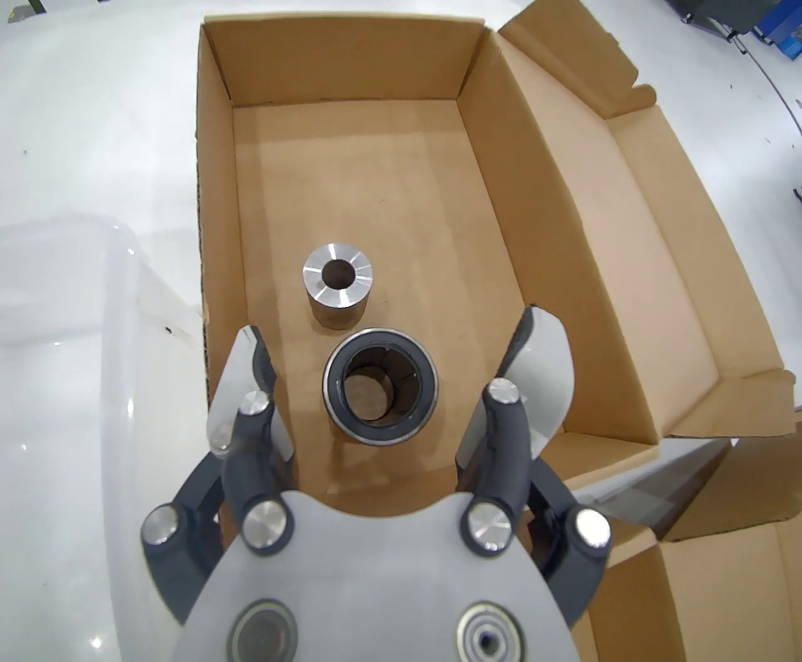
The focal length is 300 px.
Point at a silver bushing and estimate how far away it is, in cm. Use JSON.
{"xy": [338, 294], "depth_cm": 15.7}
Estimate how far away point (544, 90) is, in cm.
22.5
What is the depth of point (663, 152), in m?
0.295
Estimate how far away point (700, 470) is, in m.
0.199
